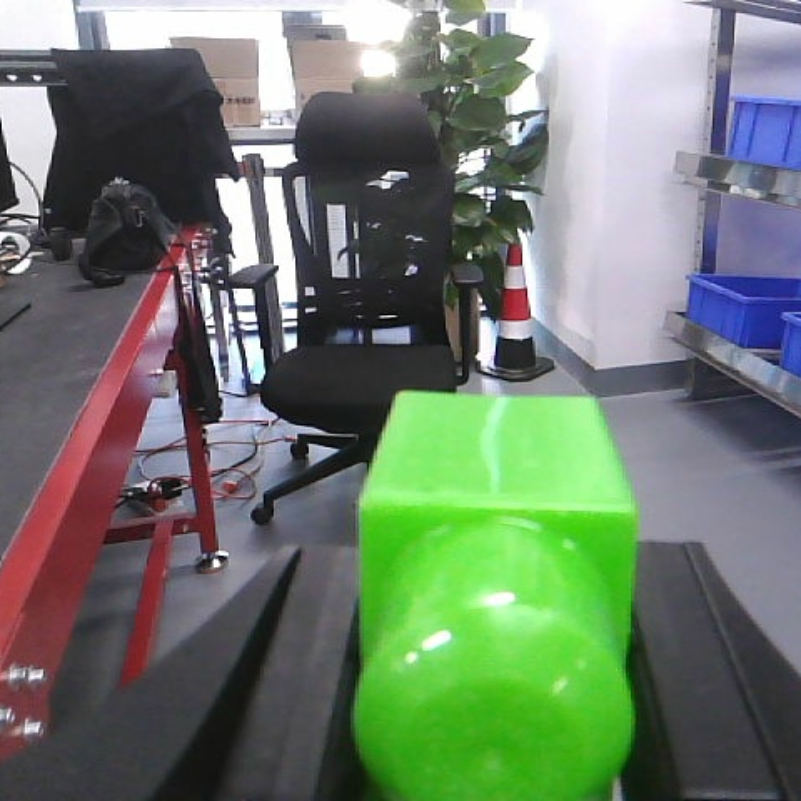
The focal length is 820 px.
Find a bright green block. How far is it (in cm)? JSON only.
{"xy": [498, 509], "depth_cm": 8.7}
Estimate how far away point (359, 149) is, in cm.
224.9
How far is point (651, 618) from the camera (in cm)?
9.3
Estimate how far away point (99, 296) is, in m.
1.52
